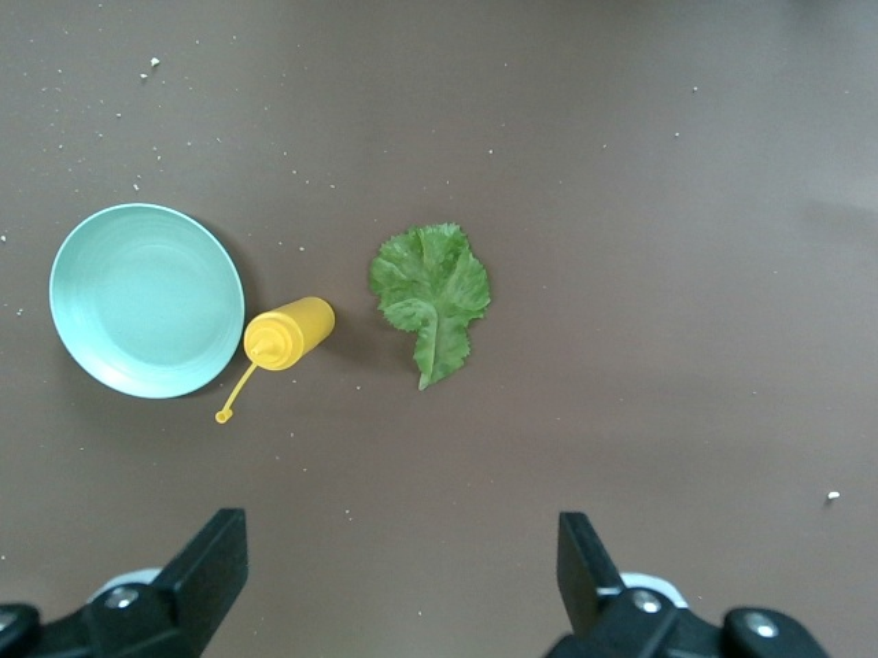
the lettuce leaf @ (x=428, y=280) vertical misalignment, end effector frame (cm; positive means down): -7
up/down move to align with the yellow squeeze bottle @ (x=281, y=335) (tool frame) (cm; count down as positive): -3
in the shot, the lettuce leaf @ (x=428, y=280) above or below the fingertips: above
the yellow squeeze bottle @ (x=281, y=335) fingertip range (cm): 28
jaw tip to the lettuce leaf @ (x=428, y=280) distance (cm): 40
